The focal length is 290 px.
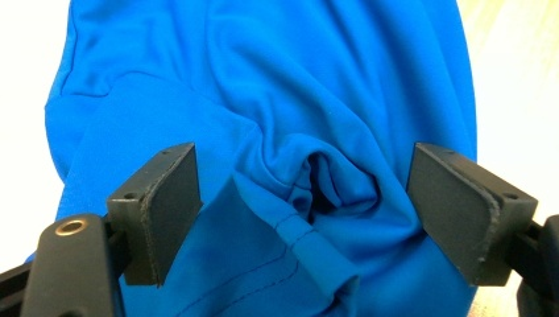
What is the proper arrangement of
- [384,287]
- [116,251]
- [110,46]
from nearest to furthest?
[116,251] → [384,287] → [110,46]

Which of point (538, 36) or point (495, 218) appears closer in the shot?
point (495, 218)

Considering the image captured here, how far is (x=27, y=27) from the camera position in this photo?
17.1cm

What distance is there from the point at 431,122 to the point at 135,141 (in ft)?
0.396

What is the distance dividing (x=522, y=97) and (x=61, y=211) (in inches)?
7.55

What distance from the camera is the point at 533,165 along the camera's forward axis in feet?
0.351

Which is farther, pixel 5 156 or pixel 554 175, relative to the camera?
pixel 5 156

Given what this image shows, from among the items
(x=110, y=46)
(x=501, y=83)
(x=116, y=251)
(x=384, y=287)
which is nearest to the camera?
(x=116, y=251)

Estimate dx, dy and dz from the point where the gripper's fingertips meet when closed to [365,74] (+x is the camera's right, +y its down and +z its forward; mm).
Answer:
(26, -37, 7)

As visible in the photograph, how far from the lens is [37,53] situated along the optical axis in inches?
6.31

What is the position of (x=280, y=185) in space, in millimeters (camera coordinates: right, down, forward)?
(0, 10, 104)

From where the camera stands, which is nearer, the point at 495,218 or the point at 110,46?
the point at 495,218

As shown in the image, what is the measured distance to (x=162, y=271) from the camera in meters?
0.073

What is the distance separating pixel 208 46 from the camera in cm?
14.2

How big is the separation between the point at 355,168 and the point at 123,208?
73 millimetres

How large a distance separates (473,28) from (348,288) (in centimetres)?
13.5

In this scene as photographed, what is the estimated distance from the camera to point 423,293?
0.087 metres

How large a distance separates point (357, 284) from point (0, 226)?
0.143 meters

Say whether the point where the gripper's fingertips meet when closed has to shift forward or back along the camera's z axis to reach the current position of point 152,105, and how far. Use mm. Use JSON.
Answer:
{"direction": "forward", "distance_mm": 23}

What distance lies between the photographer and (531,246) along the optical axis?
6.1 centimetres

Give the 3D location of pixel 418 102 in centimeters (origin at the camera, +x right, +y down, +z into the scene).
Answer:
(5.2, -2.1, 10.6)

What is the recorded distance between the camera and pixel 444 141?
0.101 meters

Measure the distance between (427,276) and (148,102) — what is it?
13.4 cm

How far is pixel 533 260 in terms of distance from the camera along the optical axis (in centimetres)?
6.0

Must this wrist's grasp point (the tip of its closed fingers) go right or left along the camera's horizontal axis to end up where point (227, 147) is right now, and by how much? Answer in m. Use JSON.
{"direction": "left", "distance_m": 0.031}

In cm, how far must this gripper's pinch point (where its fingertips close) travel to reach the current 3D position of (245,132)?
2.8

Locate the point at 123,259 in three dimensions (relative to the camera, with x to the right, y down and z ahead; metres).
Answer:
(-0.036, 0.023, 0.066)
